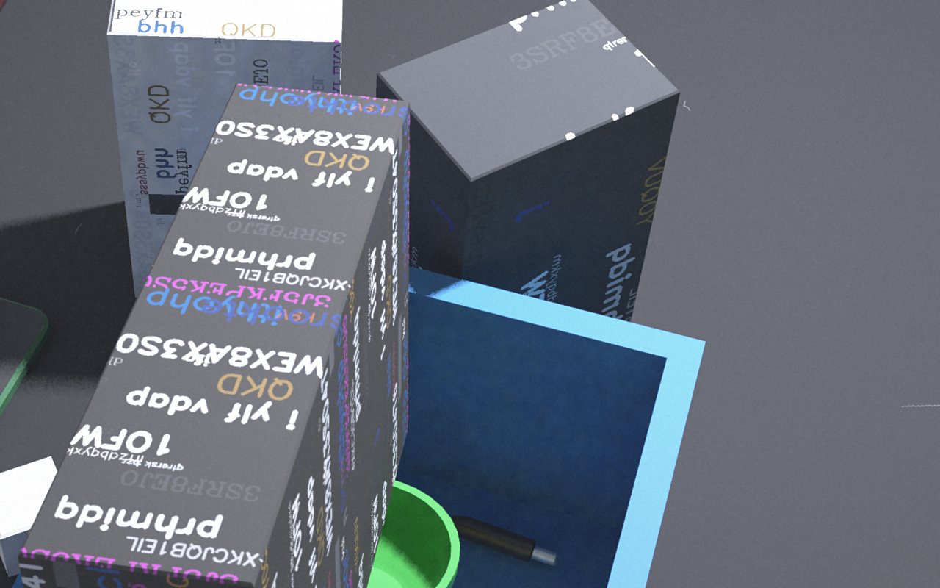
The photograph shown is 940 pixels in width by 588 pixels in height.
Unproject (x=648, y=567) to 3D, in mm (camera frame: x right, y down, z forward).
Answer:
(61, 93, 622)

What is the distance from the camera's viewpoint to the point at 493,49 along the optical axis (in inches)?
28.23

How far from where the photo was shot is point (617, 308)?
80.1cm

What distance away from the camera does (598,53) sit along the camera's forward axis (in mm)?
720

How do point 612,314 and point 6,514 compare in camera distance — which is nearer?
point 6,514

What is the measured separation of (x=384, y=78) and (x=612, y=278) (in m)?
0.144

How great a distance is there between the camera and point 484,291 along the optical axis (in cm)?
69.6

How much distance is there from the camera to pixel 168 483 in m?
0.463

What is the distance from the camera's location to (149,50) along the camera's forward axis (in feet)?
2.368

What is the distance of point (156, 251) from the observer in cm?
81.2

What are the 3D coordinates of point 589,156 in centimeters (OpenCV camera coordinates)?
(4.6, -5.3, 70.5)

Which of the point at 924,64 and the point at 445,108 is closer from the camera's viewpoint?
the point at 445,108

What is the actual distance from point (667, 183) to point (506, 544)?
0.779ft

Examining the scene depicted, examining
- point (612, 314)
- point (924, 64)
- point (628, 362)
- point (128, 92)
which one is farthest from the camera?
point (924, 64)

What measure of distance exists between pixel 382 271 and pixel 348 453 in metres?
0.063

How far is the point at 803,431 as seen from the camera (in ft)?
2.671

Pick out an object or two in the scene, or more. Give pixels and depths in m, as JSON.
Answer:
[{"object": "plug", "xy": [501, 540], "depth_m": 0.752}]

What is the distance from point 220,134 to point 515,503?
256mm
